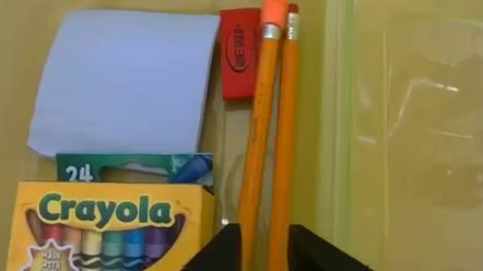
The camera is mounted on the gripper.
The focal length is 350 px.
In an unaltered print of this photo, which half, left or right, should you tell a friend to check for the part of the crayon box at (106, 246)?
Left

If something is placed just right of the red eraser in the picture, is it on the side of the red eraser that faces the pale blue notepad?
No

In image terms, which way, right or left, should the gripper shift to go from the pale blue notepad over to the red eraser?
Right

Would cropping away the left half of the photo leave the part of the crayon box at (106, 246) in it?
No

